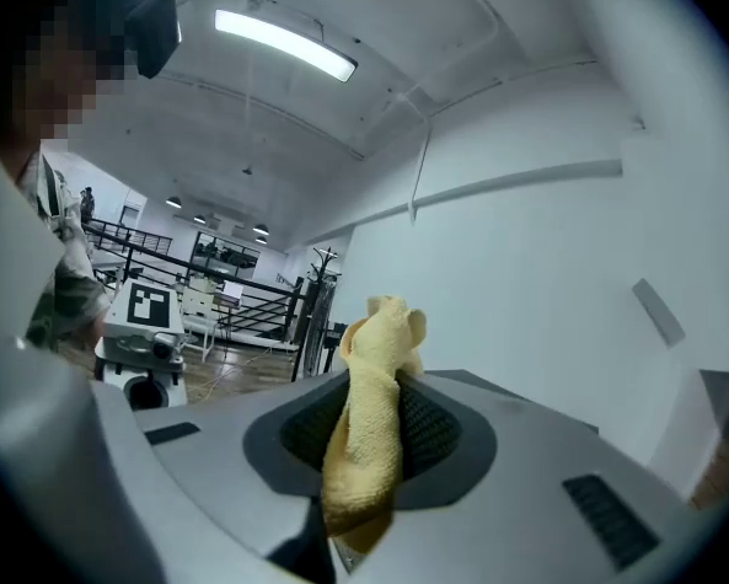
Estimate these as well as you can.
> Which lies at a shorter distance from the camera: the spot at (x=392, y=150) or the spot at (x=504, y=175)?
The spot at (x=504, y=175)
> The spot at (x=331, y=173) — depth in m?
3.36m
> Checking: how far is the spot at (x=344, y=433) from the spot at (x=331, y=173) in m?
4.16m
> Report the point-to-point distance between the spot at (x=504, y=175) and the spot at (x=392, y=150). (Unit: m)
1.67m
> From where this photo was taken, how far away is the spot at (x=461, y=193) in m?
0.99m
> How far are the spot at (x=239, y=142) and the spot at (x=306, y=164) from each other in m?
1.44m
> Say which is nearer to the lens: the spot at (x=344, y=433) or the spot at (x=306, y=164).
The spot at (x=344, y=433)
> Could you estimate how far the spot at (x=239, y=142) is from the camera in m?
2.57m
